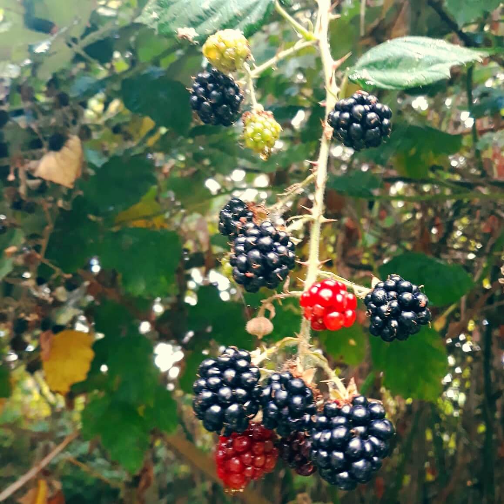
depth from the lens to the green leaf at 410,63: 22 centimeters
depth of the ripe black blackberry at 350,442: 19 centimeters
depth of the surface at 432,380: 30 centimeters
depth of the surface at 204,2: 23 centimeters
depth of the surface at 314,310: 20 centimeters
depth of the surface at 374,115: 22 centimeters
